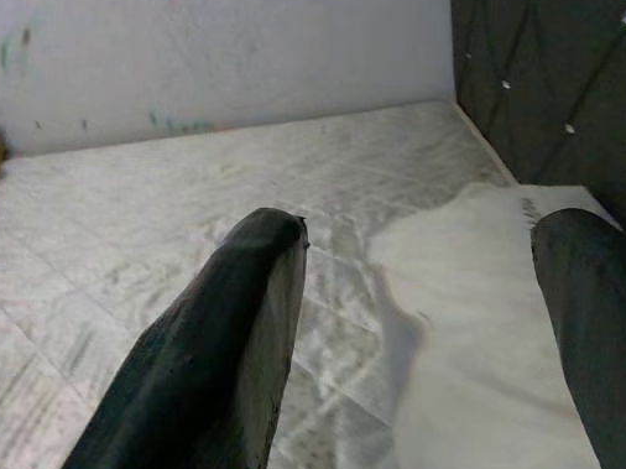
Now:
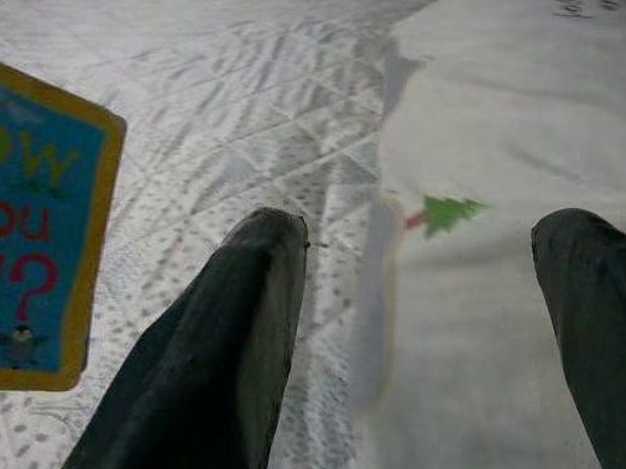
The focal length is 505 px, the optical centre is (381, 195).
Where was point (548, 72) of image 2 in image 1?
[554, 369]
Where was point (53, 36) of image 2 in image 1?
[16, 258]
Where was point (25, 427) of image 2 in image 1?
out of view
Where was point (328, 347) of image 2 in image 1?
out of view
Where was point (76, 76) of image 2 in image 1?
[44, 314]
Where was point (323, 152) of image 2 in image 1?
[321, 394]
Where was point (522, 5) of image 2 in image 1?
[505, 255]
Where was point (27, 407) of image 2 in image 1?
out of view
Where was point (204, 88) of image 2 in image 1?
hidden
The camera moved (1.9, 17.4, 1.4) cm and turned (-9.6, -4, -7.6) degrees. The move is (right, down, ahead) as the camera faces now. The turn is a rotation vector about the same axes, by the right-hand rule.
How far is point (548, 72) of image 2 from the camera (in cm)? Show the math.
Match in image 1: (554, 369)
Lens distortion: small
Corrected for the turn = (554, 369) rotated by (9.6, 4, 7.6) degrees = (567, 305)
Parallax in y = 305 − 72 = 233 px
Pixels from centre = 305 − 195 = 110 px
Depth = (focal length × move down − pixels from centre × move ahead) / parallax = (505 × 17.4 − 110 × 1.4) / 233 = (8787 − 154) / 233 = 8633 / 233 = 37.1 cm
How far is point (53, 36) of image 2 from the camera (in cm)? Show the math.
Match in image 1: (16, 258)
Lens distortion: small
Corrected for the turn = (16, 258) rotated by (9.6, 4, 7.6) degrees = (67, 128)
Parallax in y = 128 − 36 = 92 px
Pixels from centre = 128 − 195 = -67 px
Depth = (focal length × move down − pixels from centre × move ahead) / parallax = (505 × 17.4 − (-67) × 1.4) / 92 = (8787 − (-93.8)) / 92 = 8880.8 / 92 = 96.5 cm
